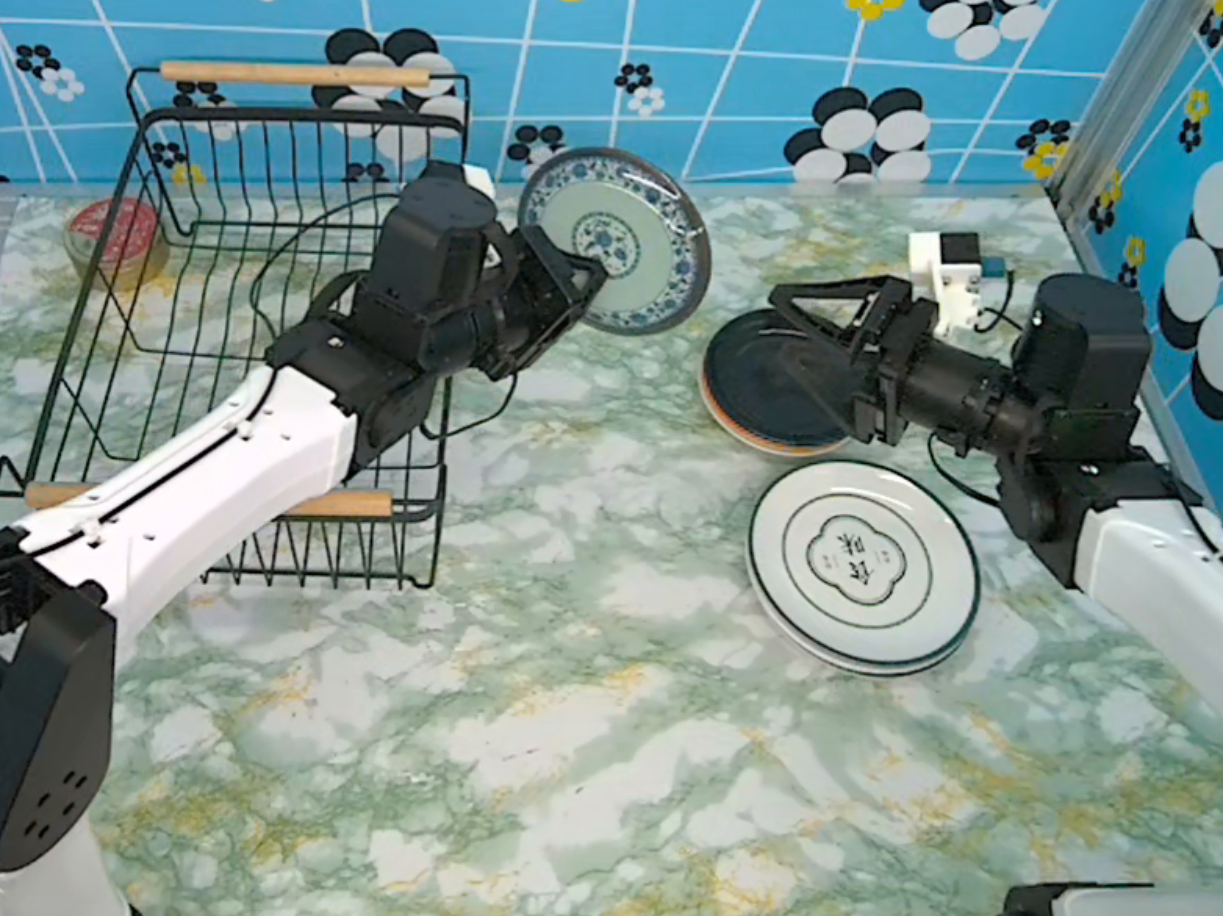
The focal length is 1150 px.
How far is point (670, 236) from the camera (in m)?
0.853
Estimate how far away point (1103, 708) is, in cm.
87.2
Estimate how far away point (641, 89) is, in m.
1.174
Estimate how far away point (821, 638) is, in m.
0.876
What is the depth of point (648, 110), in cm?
119.7
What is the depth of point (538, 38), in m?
1.114
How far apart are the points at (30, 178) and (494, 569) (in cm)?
68.0
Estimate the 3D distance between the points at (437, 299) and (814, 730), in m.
0.481
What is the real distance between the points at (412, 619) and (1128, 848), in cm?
54.0
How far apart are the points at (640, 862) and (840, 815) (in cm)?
15.0
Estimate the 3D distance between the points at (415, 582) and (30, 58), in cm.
64.3
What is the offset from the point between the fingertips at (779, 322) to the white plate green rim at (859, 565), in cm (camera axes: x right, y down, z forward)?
9.4, 19.7, 10.5
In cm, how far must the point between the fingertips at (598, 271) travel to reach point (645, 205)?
6.9
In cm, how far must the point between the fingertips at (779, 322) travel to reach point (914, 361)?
10.3
